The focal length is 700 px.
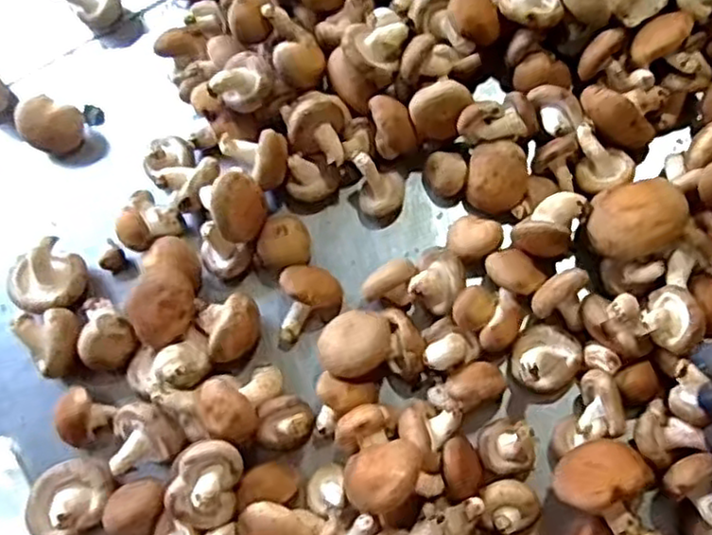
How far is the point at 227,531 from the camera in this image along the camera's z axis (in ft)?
1.428

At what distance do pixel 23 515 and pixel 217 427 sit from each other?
141 mm

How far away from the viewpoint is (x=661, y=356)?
416mm

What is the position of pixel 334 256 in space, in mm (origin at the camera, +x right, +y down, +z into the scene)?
(-14, -8, 512)

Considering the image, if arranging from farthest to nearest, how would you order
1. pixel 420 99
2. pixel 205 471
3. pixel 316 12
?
pixel 316 12 > pixel 420 99 > pixel 205 471

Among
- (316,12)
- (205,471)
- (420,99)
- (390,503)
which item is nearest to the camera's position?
(390,503)

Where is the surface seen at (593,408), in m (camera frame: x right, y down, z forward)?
(0.146, 0.087, 0.414)

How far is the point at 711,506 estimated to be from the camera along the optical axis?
376 millimetres

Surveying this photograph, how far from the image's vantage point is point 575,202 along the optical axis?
443mm

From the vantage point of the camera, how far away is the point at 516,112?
1.550 feet

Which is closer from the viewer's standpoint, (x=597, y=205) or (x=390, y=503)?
(x=390, y=503)

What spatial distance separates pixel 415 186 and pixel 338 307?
106mm

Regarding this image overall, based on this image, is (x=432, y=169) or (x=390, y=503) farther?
(x=432, y=169)

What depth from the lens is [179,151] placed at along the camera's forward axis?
1.729 feet

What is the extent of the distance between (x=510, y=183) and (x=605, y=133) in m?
0.080

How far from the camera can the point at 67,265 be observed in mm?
520

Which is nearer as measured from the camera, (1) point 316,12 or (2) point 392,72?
(2) point 392,72

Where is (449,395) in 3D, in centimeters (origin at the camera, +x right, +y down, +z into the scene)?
(5.9, 8.0, 43.5)

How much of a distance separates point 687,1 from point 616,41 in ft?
0.195

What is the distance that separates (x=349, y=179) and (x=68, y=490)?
0.882 ft

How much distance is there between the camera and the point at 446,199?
505mm

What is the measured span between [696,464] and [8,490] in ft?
1.393

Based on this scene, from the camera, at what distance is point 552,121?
18.88 inches
